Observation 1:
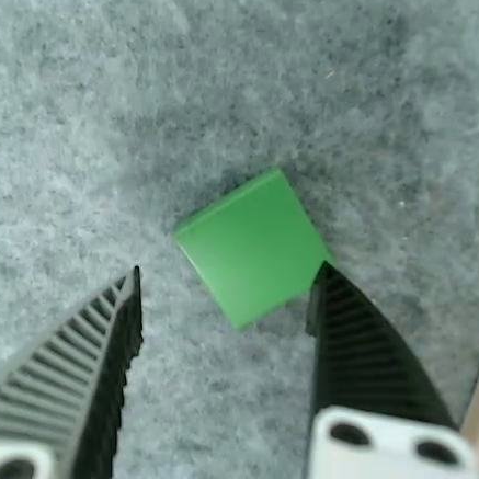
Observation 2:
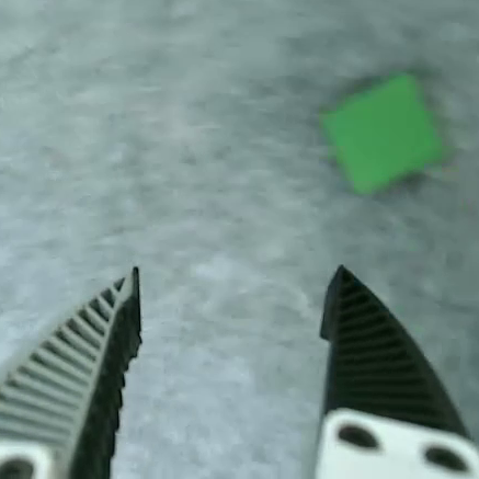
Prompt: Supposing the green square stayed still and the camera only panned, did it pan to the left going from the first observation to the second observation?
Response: yes

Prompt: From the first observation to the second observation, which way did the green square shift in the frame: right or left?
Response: right

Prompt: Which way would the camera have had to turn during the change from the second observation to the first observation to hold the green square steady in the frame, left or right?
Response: left

